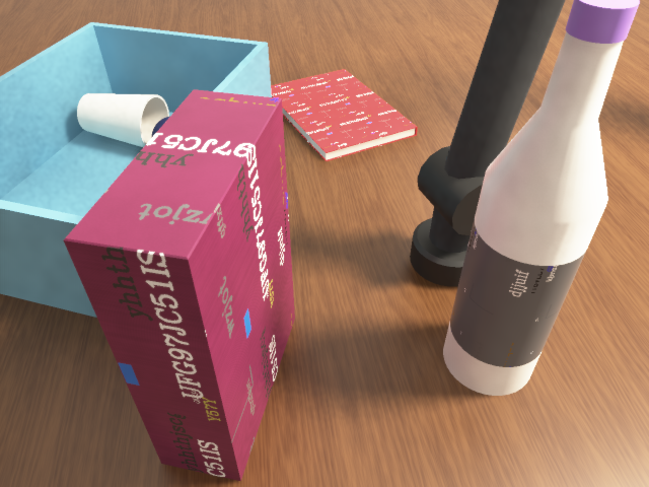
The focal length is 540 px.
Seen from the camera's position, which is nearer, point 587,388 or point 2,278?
point 587,388

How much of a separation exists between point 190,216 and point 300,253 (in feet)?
1.03

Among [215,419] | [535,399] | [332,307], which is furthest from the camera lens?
[332,307]

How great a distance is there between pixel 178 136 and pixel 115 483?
0.26 metres

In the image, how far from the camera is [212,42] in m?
0.70

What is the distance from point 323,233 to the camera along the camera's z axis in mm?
595

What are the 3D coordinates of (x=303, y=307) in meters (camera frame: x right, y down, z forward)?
(-0.020, 0.062, 0.515)

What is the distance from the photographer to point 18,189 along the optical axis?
65.3 centimetres

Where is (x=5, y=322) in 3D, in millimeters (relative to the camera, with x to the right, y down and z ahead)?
(-298, 74, 503)

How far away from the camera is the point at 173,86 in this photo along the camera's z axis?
2.503 ft

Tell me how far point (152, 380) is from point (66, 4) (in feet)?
3.65

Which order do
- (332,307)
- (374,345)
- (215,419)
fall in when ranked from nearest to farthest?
(215,419) → (374,345) → (332,307)

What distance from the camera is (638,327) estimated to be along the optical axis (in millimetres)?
497

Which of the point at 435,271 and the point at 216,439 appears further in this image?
the point at 435,271

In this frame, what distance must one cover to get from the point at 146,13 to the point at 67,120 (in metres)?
0.49

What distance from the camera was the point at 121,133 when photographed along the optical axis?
2.253ft

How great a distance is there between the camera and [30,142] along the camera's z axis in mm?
667

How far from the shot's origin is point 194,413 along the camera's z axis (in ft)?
1.11

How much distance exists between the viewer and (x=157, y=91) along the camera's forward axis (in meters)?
0.78

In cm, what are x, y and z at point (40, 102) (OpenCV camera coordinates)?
(-35.4, -17.5, 67.0)

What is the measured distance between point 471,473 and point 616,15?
0.31 m

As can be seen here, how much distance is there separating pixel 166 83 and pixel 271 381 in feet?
1.64
